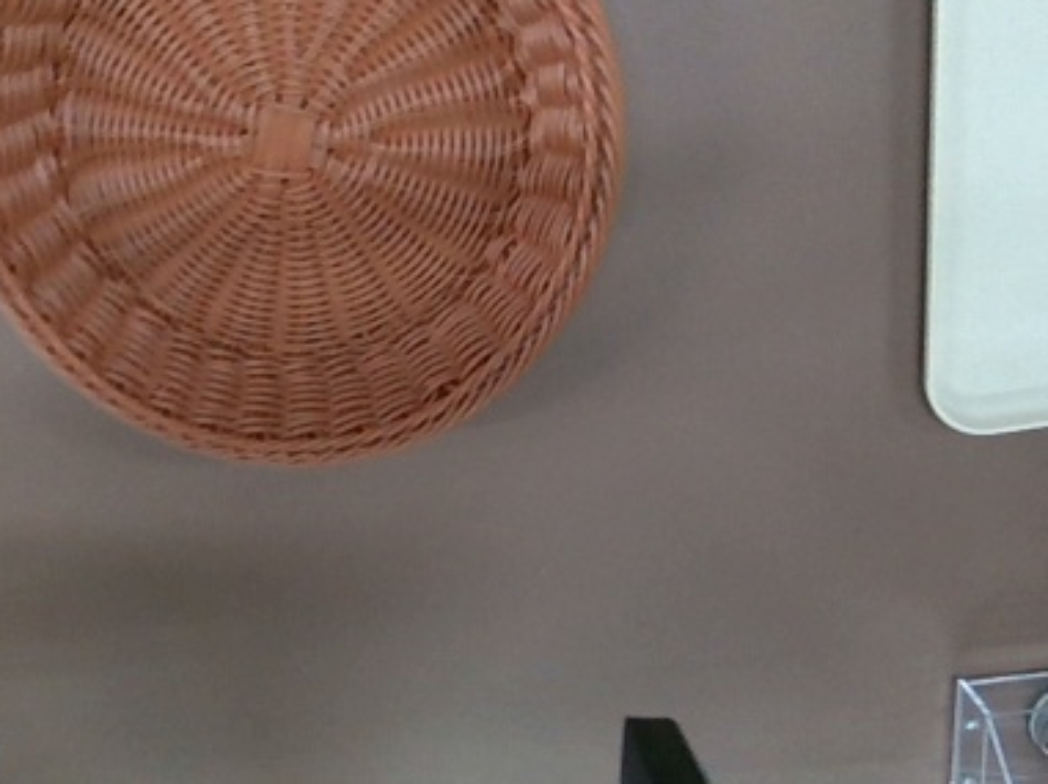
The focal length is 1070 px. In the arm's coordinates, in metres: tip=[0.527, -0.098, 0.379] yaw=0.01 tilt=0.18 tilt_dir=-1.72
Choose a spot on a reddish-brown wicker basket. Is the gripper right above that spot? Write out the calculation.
Reddish-brown wicker basket: at (281, 81)
Going straight down, the gripper lands at: (385, 239)
Offset right in the image ≈ -0.045 m
Offset up in the image ≈ 0.073 m
Image right, in the arm's axes = (cos(yaw), sin(yaw)) = (cos(0.01), sin(0.01)) = (1.000, 0.010)
Image up, in the arm's axes = (-sin(yaw), cos(yaw)) = (-0.010, 1.000)
Move = offset right * image right + offset up * image up = -0.045 * (1.000, 0.010) + 0.073 * (-0.010, 1.000) = (-0.046, 0.073) m
New position = tip + move = (0.527, -0.098) + (-0.046, 0.073) = (0.481, -0.025) m
Distance to move = sqrt((-0.046)^2 + 0.073^2) = 0.086 m
Lined up (within 0.02 m)? 0.086 >= 0.02, so no
